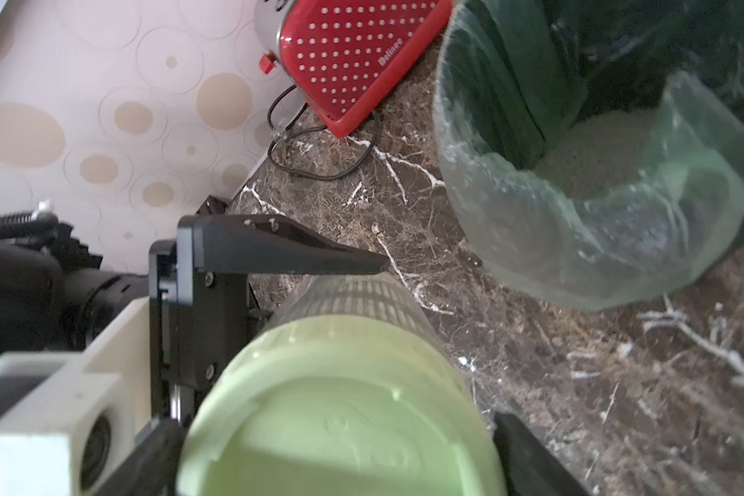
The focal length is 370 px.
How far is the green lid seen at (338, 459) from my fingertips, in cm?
1.2 cm.
